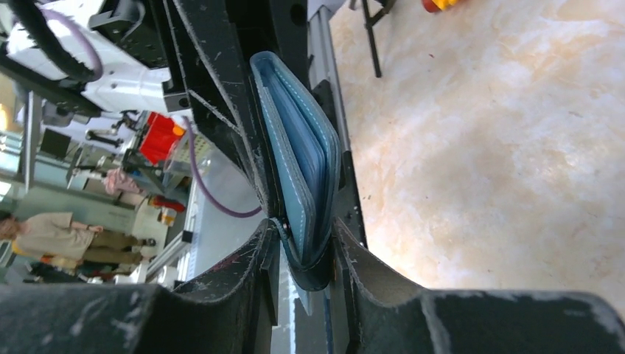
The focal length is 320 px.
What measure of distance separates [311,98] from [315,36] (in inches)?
20.41

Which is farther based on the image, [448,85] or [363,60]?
[363,60]

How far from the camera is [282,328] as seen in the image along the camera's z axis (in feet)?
1.263

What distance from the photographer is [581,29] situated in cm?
23.1

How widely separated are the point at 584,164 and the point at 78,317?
265 mm

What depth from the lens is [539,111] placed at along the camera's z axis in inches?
9.31

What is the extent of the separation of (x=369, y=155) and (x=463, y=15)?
0.173 meters

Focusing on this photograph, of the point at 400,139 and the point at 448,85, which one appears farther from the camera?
the point at 400,139

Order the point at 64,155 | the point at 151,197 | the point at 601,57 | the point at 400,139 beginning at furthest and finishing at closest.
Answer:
the point at 151,197 → the point at 64,155 → the point at 400,139 → the point at 601,57

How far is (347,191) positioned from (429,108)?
0.130m

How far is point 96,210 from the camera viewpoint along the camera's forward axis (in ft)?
17.064

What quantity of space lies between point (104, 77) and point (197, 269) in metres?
0.416

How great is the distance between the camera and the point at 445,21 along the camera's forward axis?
0.343 metres

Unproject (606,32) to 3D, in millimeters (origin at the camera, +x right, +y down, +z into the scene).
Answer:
(203, -102, 218)

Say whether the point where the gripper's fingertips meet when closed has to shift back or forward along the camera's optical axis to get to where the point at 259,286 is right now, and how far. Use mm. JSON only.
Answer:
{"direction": "back", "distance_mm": 66}

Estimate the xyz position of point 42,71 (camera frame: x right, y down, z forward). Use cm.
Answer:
(-30.6, -12.2, 35.7)

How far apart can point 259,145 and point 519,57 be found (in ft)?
0.827

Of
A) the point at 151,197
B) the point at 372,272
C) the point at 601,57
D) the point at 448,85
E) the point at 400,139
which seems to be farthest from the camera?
the point at 151,197

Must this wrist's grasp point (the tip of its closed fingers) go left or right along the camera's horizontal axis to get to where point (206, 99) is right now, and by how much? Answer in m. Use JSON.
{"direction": "left", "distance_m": 0.048}

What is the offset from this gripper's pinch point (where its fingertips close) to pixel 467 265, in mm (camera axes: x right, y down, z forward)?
(123, 45, 94)

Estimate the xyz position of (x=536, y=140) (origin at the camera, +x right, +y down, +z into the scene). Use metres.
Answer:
(0.164, -0.028, 0.231)

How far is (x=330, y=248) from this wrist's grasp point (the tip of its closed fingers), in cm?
3.1

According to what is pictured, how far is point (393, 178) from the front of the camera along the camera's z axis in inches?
13.06

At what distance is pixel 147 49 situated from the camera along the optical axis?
10.54 inches

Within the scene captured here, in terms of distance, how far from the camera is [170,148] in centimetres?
82.9

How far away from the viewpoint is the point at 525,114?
24.4cm

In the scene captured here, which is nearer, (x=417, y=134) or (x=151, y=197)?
(x=417, y=134)
